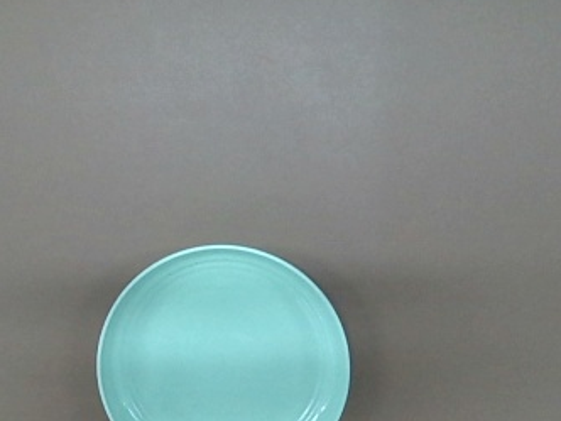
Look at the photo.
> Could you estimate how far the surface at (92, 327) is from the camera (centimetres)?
51.8 cm.
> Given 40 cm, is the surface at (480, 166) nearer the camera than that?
No.
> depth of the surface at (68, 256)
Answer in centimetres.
51.3 cm.
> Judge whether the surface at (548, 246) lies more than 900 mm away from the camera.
No.
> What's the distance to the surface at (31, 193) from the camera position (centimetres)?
50.8 cm.
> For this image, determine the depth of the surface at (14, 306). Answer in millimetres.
514 mm.
